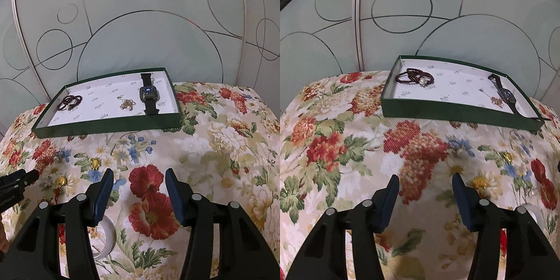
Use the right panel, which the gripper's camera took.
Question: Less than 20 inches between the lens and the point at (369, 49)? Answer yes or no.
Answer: Yes.

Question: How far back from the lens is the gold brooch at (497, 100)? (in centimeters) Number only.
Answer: 25.2

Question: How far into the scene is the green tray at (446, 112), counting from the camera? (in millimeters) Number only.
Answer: 182

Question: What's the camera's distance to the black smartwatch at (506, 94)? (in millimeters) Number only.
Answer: 252

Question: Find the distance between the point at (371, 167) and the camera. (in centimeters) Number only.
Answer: 14.3

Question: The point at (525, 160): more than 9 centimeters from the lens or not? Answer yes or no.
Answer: Yes.

